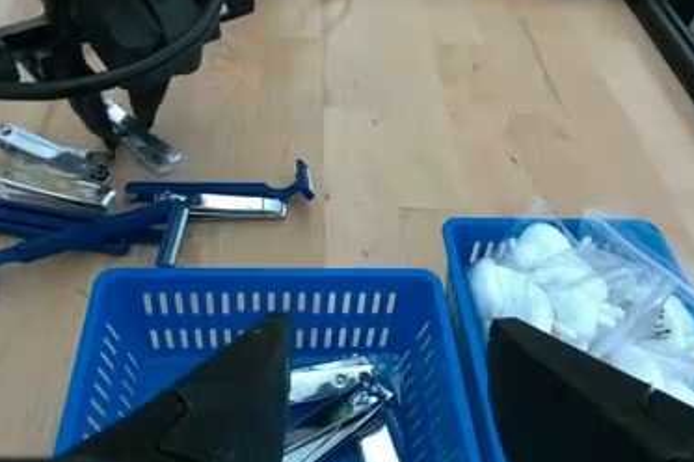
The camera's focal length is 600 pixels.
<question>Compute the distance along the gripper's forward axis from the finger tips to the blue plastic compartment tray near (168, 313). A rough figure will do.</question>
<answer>15 cm</answer>
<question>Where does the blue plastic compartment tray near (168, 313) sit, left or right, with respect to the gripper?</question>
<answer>left</answer>
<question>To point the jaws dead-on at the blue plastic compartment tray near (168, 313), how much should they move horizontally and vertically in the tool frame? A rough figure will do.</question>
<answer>left 8 cm / down 8 cm</answer>
